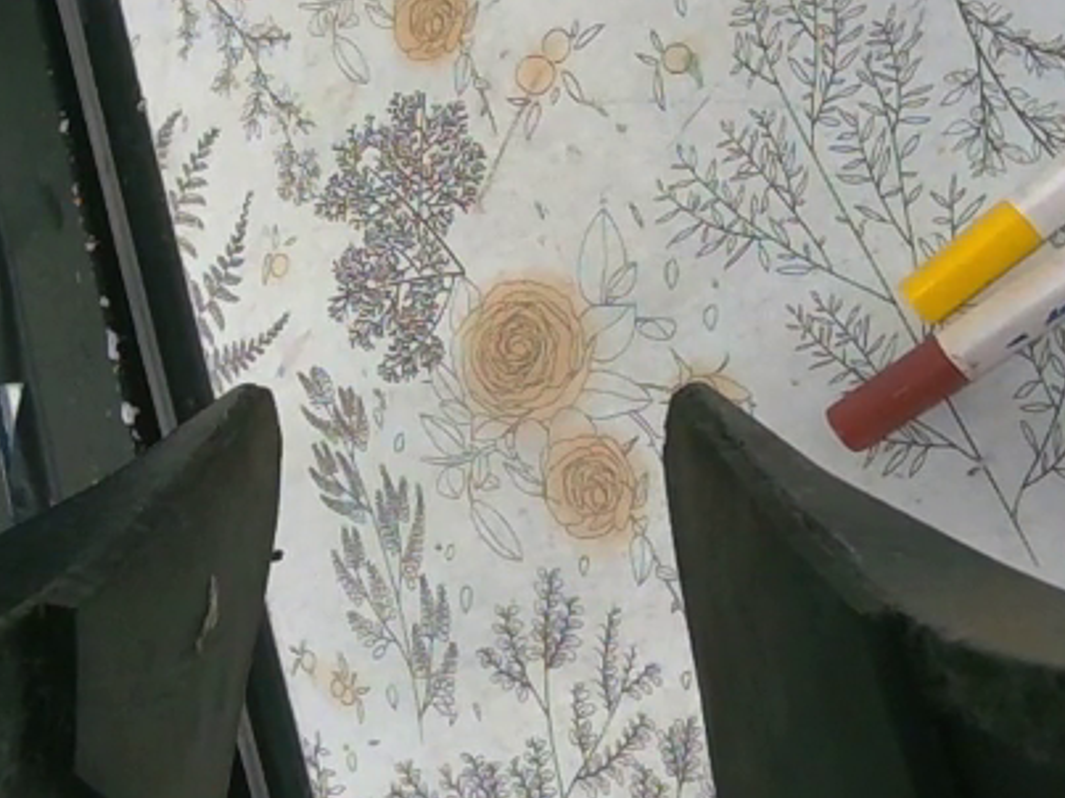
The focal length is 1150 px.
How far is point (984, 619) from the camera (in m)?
0.073
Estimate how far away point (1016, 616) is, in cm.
7.3
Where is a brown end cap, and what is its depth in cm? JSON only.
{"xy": [920, 381], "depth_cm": 25.3}
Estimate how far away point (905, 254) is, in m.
0.267
